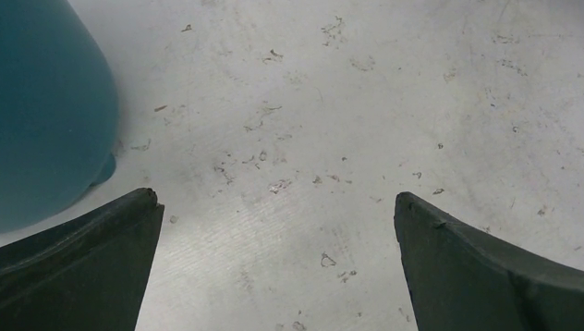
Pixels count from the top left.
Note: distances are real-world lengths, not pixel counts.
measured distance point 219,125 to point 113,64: 129 millimeters
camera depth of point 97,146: 327 millimeters
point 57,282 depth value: 85 millimeters
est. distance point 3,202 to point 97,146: 80 millimeters
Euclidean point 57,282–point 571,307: 93 millimeters
